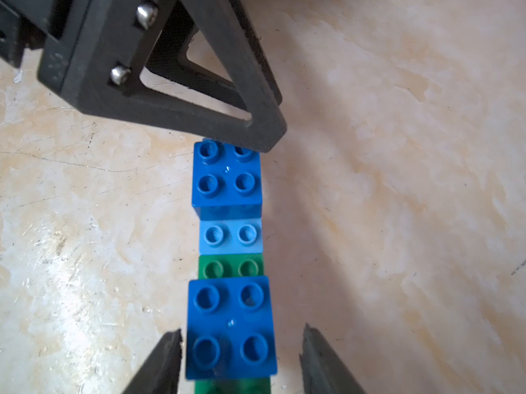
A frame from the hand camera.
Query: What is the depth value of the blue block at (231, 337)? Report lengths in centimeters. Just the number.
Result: 9.7
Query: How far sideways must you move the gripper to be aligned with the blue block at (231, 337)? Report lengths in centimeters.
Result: 0.3 to the left
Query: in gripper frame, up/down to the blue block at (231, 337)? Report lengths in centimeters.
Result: 0.3 up
